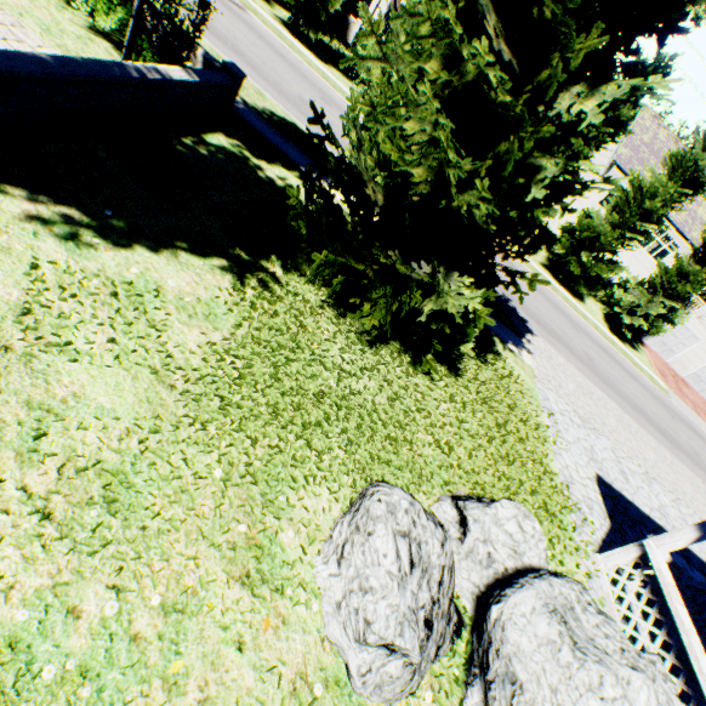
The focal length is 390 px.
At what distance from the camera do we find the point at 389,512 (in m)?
4.03

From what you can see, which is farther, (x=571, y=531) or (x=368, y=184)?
(x=571, y=531)

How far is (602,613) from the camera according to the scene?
4.21m

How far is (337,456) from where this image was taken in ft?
15.9

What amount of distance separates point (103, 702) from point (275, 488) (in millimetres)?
2033

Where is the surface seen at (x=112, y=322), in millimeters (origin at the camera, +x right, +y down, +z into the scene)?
(-2591, -323, 4198)

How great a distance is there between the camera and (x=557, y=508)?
747 cm

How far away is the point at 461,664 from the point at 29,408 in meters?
4.95

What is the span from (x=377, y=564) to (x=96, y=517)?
2.47 meters

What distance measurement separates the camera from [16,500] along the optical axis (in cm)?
281

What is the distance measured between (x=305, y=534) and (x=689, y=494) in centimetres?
1615

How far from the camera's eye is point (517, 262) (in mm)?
21779

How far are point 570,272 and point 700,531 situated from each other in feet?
76.2

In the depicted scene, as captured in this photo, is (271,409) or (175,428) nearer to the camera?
(175,428)

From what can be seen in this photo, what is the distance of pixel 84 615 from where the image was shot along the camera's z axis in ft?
8.64

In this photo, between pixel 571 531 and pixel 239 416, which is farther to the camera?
pixel 571 531

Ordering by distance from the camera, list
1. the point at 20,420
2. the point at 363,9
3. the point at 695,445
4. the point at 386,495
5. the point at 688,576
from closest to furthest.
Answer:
the point at 20,420 → the point at 386,495 → the point at 363,9 → the point at 688,576 → the point at 695,445

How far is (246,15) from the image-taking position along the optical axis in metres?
18.5

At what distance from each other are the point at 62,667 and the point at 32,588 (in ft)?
1.78

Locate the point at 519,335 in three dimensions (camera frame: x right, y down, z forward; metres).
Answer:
(5.52, -0.55, 12.86)

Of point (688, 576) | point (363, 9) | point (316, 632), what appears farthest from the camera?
point (688, 576)

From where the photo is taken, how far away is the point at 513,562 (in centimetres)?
490

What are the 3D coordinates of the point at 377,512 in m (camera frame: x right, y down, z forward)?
(0.26, 1.67, 3.98)
